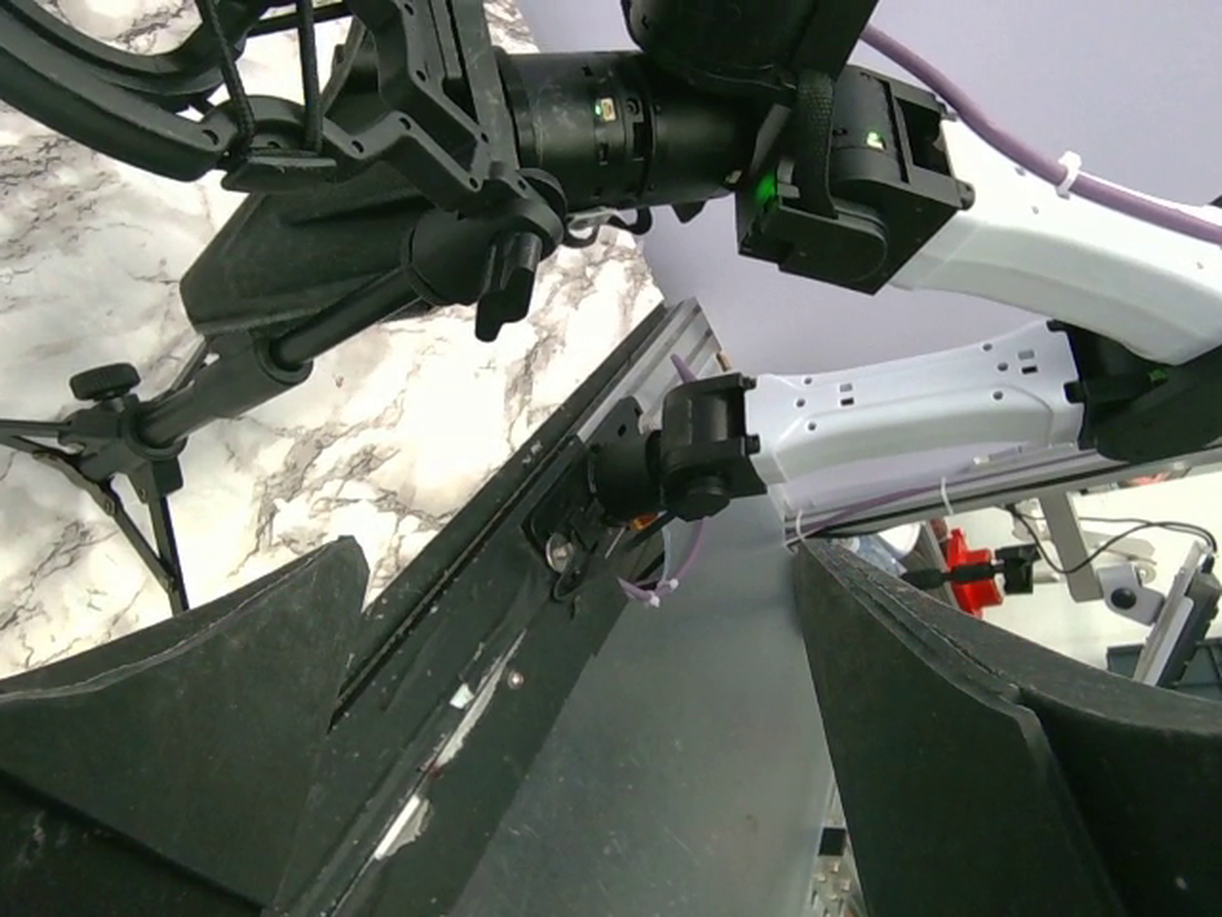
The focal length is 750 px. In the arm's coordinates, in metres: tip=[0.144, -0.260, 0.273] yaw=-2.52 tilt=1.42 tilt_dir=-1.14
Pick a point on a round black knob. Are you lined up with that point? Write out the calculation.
Round black knob: pixel (104, 383)
Spot straight below the gripper: (76, 691)
Offset right in the picture: about -0.039 m (as if seen from straight overhead; perspective puts the point's pixel right of the landing spot)
Offset up in the picture: about 0.102 m
Picture right, in the arm's axes = (cos(yaw), sin(yaw)) = (cos(-2.52), sin(-2.52)) = (-0.813, -0.582)
Picture up, in the arm's axes = (-sin(yaw), cos(yaw)) = (0.582, -0.813)
Move = offset right * picture right + offset up * picture up = -0.039 * (-0.813, -0.582) + 0.102 * (0.582, -0.813) = (0.091, -0.060) m
Goal = tip + move = (0.144, -0.260) + (0.091, -0.060) = (0.235, -0.320) m
Length of the move = sqrt(0.091^2 + (-0.060)^2) = 0.109 m
Lined up (within 0.02 m)? 0.109 >= 0.02, so no
